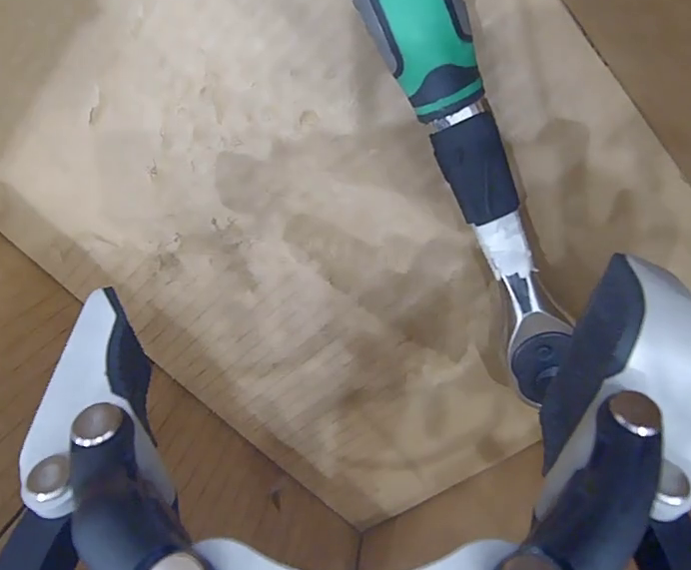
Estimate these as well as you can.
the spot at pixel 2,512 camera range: 16.0 cm
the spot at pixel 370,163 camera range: 17.0 cm
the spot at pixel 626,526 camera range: 6.8 cm
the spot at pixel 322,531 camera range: 24.8 cm
